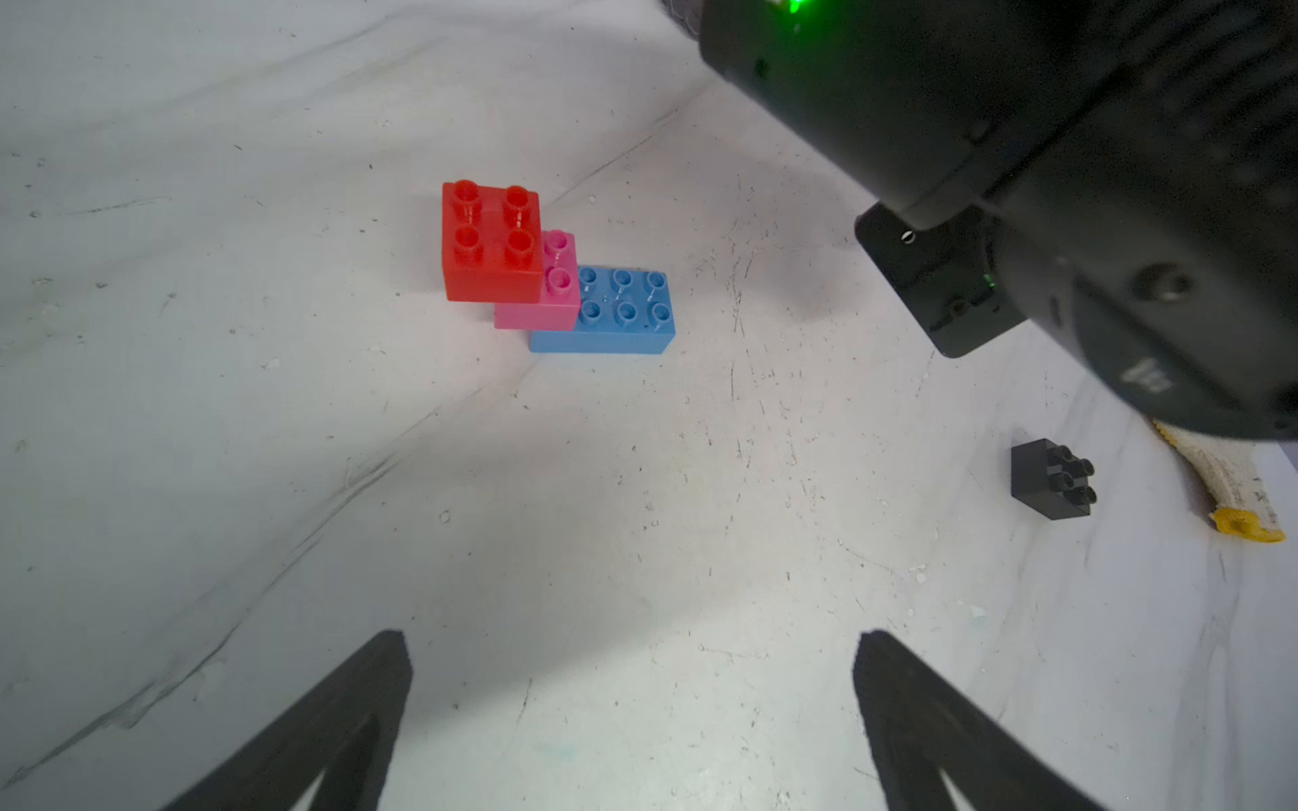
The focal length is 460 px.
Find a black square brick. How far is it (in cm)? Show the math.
Location: (1050, 477)
Opposite edges: (1053, 443), (1053, 519)
Apparent size = 519 - 443 = 76 px
Actual size ~ 4.1 cm
Depth = focal length * actual size / apparent size = 460 * 4.1 / 76 = 24.8 cm
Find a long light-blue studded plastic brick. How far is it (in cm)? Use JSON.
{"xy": [618, 309], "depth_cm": 19.7}
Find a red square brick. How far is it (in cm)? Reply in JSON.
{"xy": [492, 242], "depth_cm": 15.0}
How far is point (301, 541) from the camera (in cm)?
15.5
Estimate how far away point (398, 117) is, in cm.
22.2
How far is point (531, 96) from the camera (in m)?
0.253
